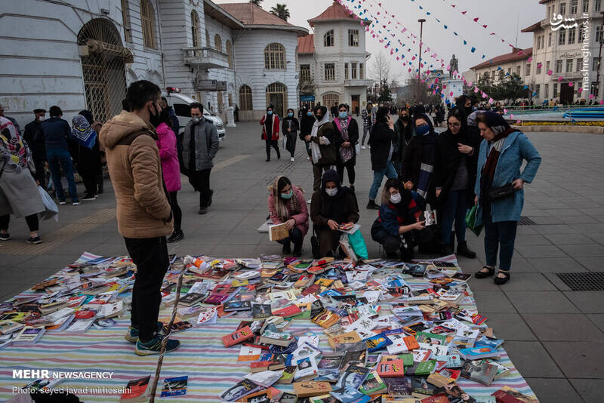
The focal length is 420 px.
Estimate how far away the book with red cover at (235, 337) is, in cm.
367.6
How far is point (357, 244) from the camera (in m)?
5.348
